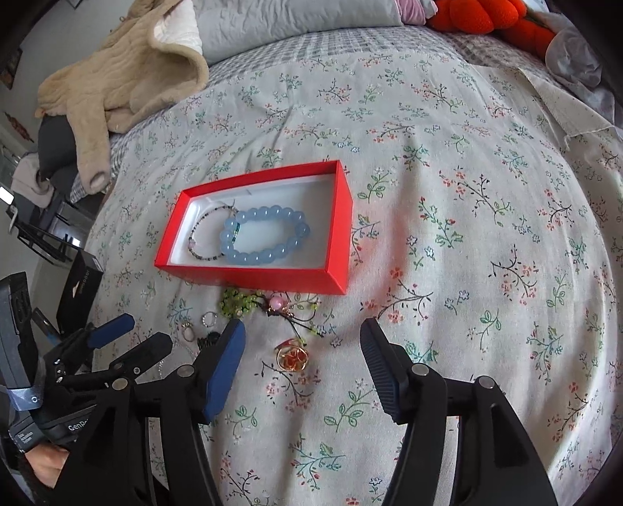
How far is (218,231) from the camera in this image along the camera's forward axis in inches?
8.77

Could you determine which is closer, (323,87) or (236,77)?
(323,87)

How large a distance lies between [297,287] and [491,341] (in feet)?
0.55

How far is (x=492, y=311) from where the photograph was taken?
0.478ft

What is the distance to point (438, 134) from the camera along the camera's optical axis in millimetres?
220

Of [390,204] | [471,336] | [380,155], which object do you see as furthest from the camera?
[380,155]

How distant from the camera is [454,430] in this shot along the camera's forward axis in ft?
0.39

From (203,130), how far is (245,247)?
1.248 ft

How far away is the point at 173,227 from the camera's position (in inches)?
8.99

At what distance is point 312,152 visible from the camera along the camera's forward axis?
261mm

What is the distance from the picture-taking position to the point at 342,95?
1.030 feet

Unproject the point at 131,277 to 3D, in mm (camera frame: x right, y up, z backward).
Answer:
(-263, -22, -294)

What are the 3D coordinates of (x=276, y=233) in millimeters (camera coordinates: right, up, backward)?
(-23, 24, -191)

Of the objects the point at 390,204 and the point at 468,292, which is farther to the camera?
the point at 390,204

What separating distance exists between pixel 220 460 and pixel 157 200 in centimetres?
39.0

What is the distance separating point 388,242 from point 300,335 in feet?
0.36

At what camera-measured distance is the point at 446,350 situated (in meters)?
0.15

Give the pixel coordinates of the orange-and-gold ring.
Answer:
(293, 356)
